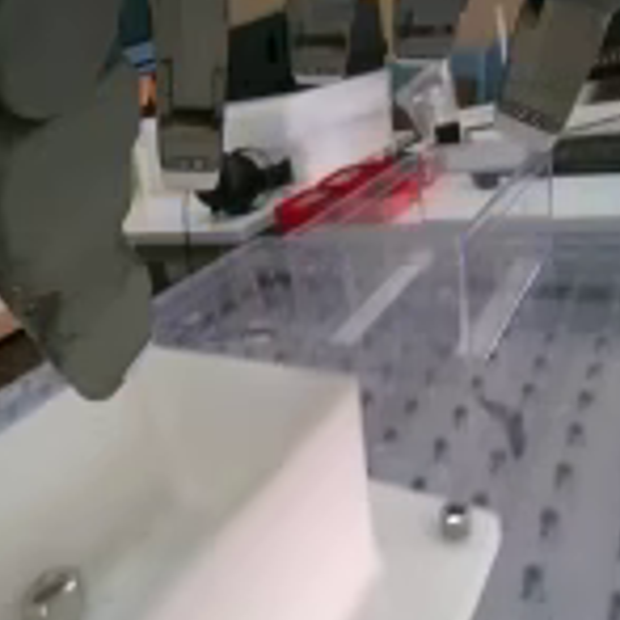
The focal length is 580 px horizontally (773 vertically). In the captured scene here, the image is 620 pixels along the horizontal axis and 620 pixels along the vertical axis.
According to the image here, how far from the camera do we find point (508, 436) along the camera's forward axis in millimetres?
279

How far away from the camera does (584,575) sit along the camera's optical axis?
8.12 inches

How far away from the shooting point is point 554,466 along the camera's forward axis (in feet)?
0.842

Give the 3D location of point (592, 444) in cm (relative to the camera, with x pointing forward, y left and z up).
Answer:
(26.4, -12.5, -4.5)

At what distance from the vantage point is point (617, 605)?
0.195 meters

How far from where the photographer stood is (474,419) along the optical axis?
0.296 meters

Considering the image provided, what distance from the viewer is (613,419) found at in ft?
0.904

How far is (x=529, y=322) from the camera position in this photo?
37.2 cm

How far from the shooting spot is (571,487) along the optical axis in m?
0.245

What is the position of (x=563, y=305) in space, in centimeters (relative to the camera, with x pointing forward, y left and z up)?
(38.3, -16.5, 0.2)

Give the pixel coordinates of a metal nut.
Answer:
(52, 605)
